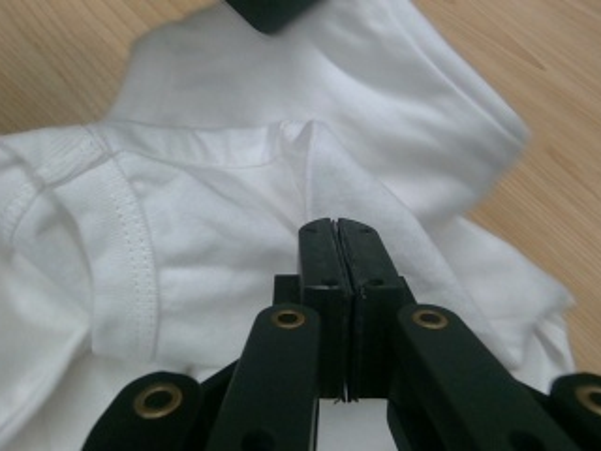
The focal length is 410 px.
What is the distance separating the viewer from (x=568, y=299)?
0.182 metres

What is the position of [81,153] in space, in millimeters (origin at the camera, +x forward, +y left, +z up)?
(140, 76, 25)

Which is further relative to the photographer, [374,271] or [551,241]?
[551,241]

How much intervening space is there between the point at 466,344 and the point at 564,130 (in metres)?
0.220

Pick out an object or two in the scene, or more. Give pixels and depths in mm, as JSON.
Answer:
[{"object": "fabric", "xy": [211, 217], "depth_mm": 137}]

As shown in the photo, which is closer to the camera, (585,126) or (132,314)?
(132,314)

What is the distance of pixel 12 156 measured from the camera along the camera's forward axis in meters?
0.135

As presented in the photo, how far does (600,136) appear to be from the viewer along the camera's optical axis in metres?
0.231

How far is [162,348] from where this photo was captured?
12.7cm

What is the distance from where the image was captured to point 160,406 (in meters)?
0.054

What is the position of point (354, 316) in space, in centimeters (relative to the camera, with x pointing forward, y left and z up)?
(7.6, -1.0, -1.7)

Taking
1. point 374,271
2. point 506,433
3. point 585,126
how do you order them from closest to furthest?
point 506,433, point 374,271, point 585,126

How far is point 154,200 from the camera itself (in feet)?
0.451

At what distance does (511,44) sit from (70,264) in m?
0.273

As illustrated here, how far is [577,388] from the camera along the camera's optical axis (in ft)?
0.182

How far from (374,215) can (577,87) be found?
0.208 metres

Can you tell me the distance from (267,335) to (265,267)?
73 mm

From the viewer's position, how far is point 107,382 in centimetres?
13.1
